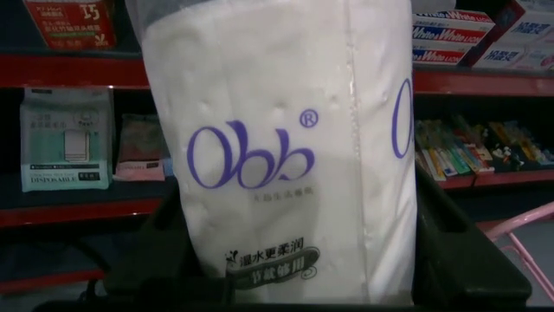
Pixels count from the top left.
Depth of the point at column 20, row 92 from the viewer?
723 mm, roughly.
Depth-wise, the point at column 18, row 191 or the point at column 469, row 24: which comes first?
The point at column 469, row 24, I think.
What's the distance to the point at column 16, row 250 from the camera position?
The depth is 907 mm.
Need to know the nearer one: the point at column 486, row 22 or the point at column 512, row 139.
The point at column 486, row 22 is the nearer one.
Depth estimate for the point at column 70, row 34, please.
I'd say 336 mm.
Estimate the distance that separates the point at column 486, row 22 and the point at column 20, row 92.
That's roughly 1027 mm.
